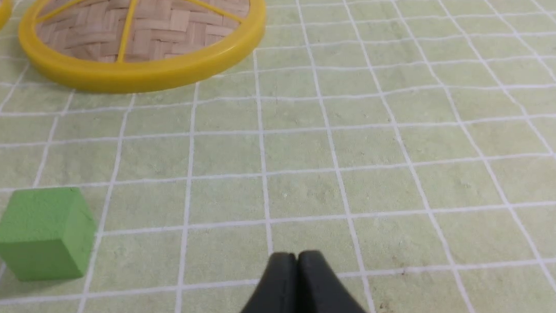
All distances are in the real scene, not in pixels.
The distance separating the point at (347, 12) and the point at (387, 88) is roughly 13.4cm.
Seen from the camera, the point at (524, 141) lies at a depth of 32.2cm.
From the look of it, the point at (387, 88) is 37.1cm from the camera.
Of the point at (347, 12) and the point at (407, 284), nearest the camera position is the point at (407, 284).
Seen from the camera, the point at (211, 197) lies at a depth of 28.9cm.
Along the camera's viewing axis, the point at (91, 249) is 26.0cm out.
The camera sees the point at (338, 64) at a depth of 39.9cm.
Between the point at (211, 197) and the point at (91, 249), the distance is 7.4cm.
